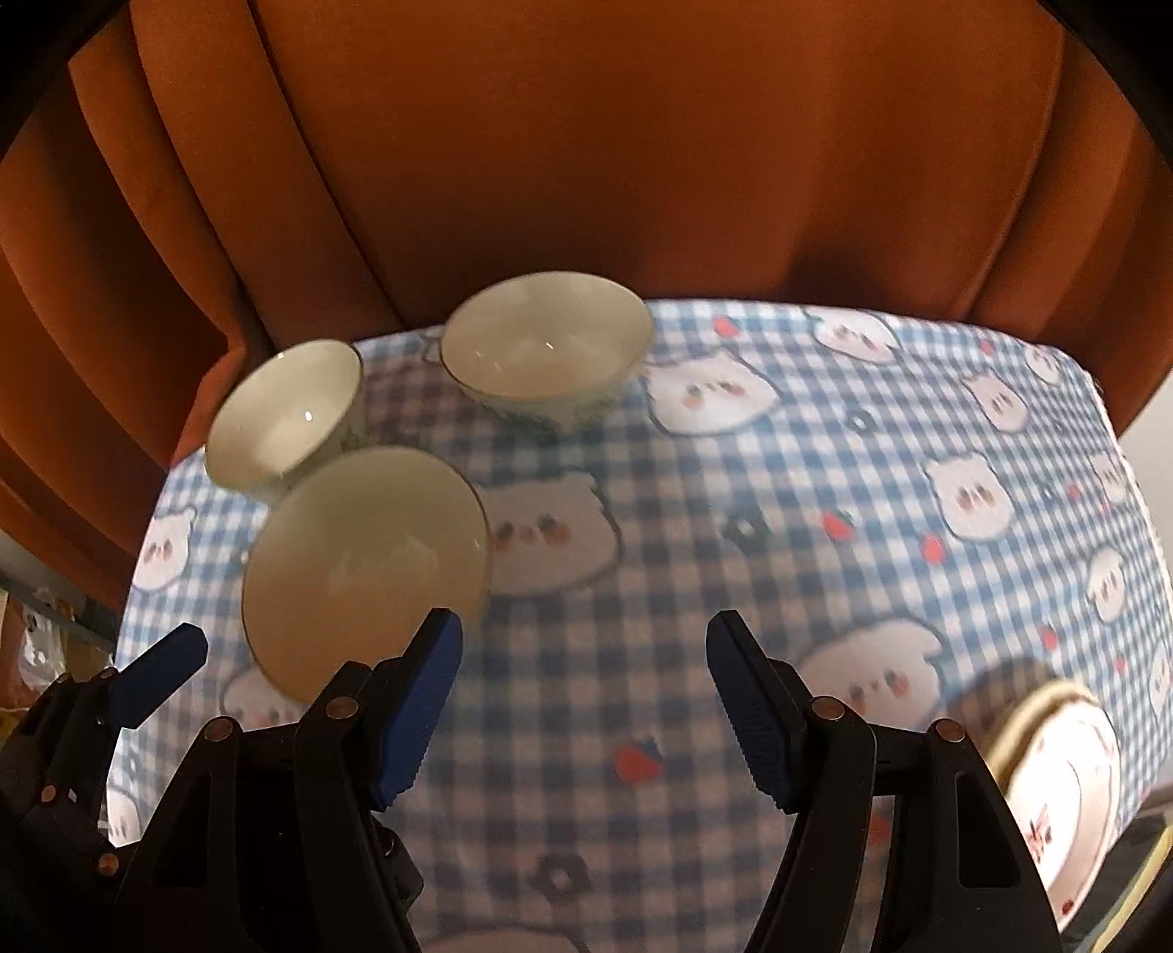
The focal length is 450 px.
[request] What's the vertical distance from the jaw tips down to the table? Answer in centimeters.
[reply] 10.1
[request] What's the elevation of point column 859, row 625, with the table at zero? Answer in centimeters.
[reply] 0.0
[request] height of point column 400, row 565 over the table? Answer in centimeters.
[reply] 3.1
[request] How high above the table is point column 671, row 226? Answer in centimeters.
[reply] 7.9
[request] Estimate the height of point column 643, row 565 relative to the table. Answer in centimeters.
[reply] 0.0
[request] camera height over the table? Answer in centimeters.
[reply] 23.0
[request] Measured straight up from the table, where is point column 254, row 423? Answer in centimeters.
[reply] 5.0
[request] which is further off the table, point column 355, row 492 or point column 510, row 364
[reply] point column 355, row 492
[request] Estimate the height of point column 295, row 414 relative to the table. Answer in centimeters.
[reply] 3.7
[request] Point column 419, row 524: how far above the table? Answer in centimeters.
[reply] 4.9
